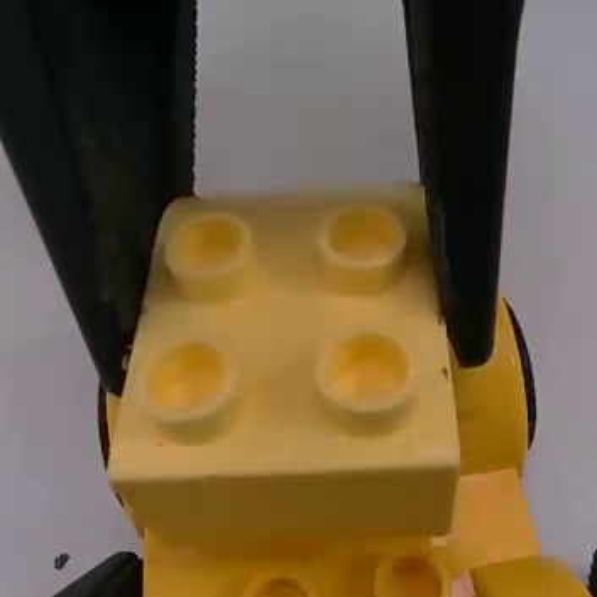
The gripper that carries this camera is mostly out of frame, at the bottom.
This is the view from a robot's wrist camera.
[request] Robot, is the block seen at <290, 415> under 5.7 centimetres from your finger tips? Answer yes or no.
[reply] yes
